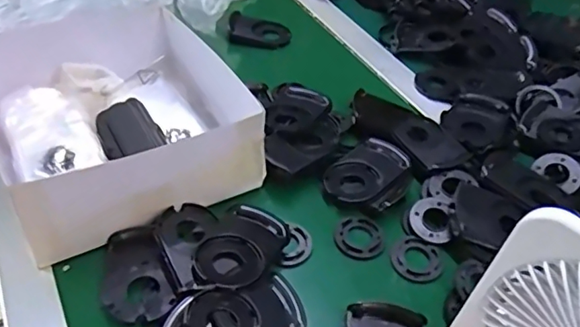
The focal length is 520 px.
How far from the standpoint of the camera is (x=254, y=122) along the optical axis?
42.8 cm

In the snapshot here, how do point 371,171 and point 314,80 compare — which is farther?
point 314,80

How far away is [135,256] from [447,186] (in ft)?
0.933

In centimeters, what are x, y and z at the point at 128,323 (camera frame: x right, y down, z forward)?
(-11.7, 11.5, 37.5)

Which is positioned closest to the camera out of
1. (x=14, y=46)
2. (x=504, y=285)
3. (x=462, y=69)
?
(x=504, y=285)

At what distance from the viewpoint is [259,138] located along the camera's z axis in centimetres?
44.4

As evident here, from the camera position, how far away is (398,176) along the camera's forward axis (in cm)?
48.7

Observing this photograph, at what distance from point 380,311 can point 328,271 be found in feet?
0.189

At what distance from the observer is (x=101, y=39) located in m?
0.535

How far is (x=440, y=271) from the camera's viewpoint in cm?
43.4

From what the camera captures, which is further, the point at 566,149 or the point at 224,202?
the point at 566,149

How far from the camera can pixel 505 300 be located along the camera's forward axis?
0.315 m

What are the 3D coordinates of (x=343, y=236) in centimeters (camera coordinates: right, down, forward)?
(4.6, 6.3, 45.3)

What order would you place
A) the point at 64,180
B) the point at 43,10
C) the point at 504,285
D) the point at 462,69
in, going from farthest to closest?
the point at 462,69
the point at 43,10
the point at 64,180
the point at 504,285

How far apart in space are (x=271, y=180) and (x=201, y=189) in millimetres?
76

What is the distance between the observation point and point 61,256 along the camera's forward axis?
0.407 m

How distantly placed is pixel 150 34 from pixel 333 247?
30.0cm

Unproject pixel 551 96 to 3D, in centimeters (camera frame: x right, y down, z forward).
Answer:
(29.6, -7.6, 59.3)

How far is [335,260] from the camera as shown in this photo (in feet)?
1.442

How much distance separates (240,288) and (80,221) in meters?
0.132

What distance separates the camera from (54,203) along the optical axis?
37.2 centimetres

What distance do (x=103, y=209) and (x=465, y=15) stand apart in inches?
20.73

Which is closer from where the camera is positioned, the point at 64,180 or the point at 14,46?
the point at 64,180
